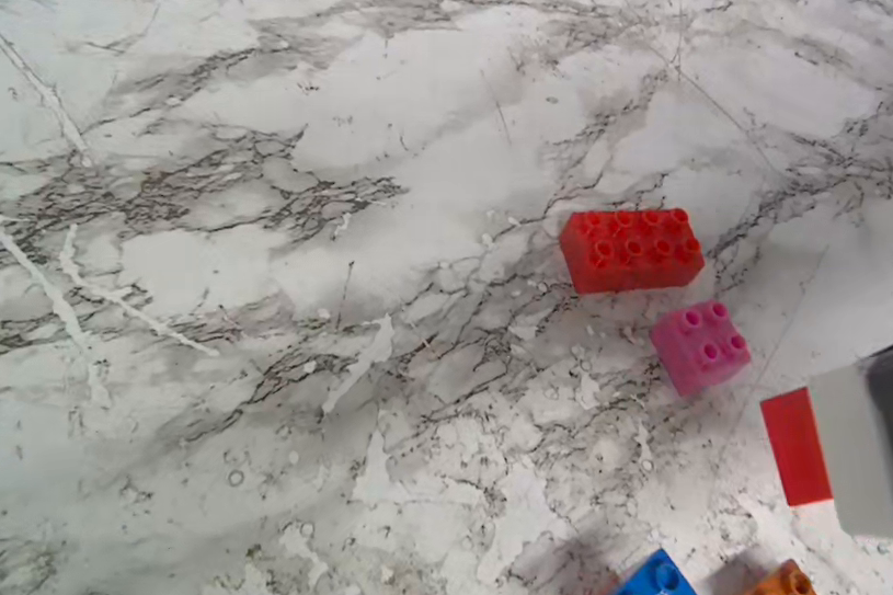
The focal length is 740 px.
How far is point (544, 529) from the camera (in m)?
0.275
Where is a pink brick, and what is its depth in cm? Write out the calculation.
Location: (702, 351)
Edges: (663, 364), (735, 328)
Apparent span = √((735 − 663)² + (364 − 328)²) = 80 px
Real span ≈ 3.5 cm
Depth = focal length × real span ÷ apparent span = 740 × 3.5 ÷ 80 = 32.4 cm
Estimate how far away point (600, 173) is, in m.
0.383
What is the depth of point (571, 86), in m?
0.411
